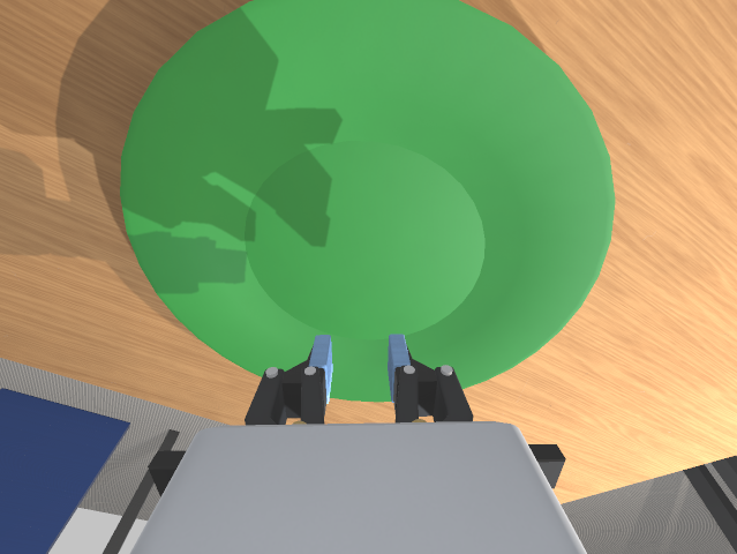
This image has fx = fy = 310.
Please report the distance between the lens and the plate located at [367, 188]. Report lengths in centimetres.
16.0
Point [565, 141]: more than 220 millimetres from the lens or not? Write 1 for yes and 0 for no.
0
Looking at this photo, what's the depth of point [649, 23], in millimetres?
117
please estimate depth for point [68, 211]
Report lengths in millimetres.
184
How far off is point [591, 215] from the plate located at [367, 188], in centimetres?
10.5
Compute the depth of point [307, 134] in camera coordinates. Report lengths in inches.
5.6
